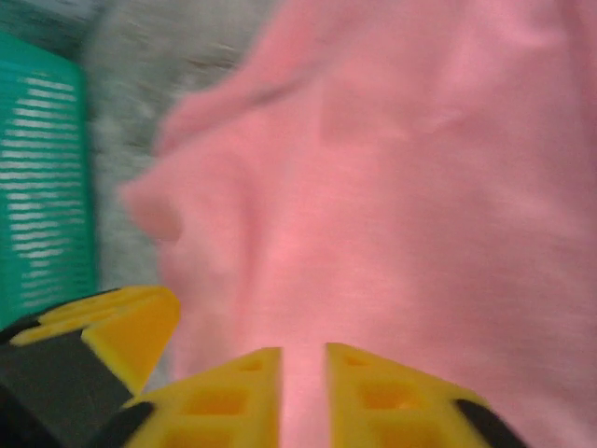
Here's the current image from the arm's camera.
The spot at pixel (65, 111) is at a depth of 39.2 cm.
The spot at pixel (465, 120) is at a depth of 11.2 cm.
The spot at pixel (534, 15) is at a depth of 9.6 cm.
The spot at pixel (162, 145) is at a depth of 27.6 cm.
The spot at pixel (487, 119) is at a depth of 10.7 cm.
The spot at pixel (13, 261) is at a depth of 36.6 cm.
